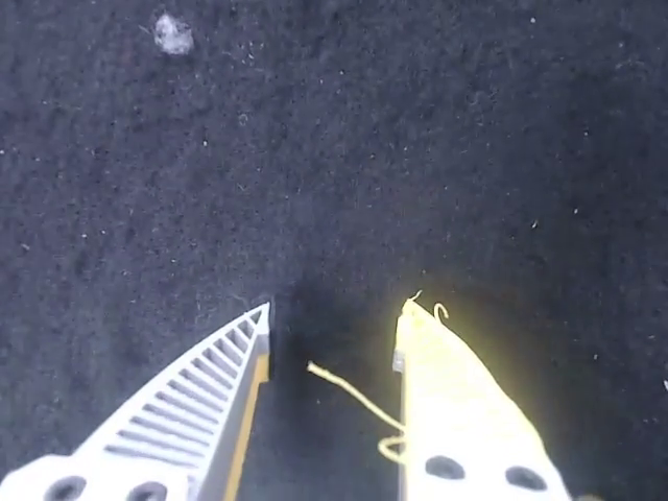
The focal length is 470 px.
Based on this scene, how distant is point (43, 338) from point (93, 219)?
0.126ft

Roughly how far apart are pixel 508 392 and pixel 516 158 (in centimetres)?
7.0

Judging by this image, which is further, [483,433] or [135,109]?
[135,109]

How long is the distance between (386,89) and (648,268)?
0.311 ft

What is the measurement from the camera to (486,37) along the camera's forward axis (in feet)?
0.478

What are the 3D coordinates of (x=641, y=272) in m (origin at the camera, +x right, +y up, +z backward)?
(0.095, -0.009, -0.142)

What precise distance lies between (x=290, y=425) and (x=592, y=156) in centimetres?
12.1

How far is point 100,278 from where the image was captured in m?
0.143

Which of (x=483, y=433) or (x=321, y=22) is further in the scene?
(x=321, y=22)

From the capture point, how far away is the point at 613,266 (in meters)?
0.142

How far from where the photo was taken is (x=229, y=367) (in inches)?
4.06

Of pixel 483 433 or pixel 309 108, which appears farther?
pixel 309 108

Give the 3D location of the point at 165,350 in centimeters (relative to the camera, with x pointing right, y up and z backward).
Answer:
(-4.7, -3.2, -14.2)

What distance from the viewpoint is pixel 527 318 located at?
14.1 cm

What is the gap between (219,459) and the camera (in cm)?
8.3

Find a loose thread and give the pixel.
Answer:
(350, 387)

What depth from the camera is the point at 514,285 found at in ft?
0.466

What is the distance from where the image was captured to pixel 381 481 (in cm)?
13.9
